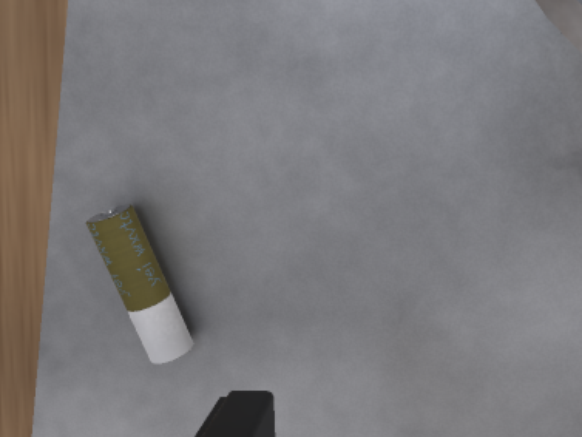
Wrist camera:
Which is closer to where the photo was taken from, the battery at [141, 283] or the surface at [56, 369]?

the battery at [141, 283]

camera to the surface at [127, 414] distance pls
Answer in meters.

0.282 m

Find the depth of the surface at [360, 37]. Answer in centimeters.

20.0 cm

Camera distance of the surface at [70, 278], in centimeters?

26.7 cm

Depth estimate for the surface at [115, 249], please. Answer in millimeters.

237 mm

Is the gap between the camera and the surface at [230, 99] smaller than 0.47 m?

yes

